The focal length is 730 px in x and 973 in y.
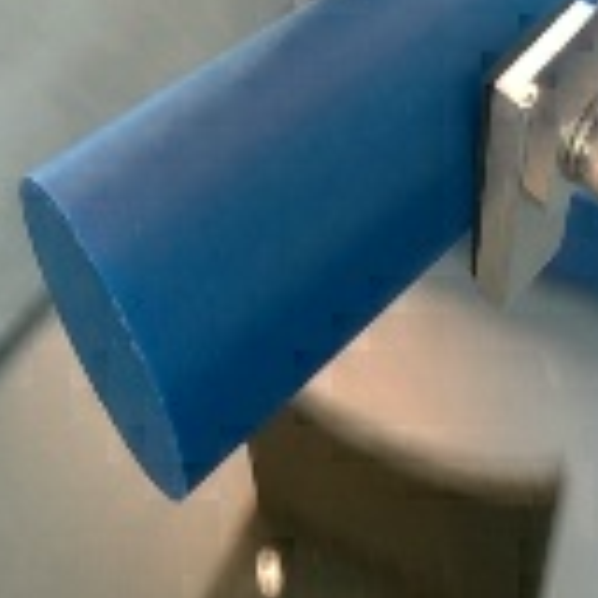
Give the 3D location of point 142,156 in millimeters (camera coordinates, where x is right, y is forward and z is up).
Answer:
(-21, 104, 15)

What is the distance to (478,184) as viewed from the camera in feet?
0.389

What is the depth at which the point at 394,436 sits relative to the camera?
32.3 centimetres

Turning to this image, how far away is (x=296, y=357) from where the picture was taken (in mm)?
108

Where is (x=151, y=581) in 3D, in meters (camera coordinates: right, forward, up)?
(-0.057, 0.296, -0.084)

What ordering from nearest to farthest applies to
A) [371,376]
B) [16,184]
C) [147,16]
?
[371,376] → [16,184] → [147,16]

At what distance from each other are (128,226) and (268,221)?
0.018 metres

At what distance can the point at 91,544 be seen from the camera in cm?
30.9

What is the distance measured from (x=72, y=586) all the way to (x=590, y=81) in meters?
0.260

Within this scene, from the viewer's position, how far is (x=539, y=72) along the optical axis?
105 millimetres

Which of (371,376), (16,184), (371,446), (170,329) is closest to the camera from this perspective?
(170,329)

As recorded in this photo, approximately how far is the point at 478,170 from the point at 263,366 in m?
0.043

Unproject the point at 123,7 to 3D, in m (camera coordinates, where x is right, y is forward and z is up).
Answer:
(-0.105, 0.461, 0.133)

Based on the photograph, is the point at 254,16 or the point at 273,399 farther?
the point at 254,16

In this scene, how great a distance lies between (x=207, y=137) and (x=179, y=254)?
0.014 meters

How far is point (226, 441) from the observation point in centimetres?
10.6

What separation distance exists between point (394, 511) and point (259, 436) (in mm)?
57

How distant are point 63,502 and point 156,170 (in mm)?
247

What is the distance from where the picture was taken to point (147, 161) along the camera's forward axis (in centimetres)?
10.3

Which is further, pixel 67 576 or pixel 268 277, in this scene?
pixel 67 576

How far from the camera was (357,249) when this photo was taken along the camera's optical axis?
0.108 meters

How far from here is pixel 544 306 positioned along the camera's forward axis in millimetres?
359
